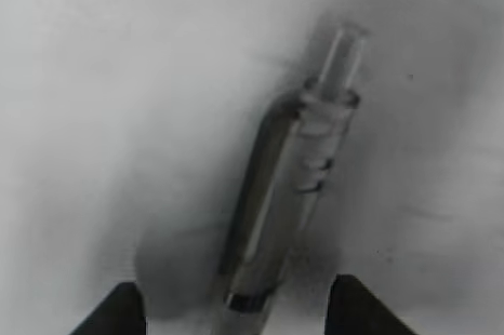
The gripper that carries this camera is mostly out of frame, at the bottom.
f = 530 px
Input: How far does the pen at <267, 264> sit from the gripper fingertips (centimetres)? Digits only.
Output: 1.5
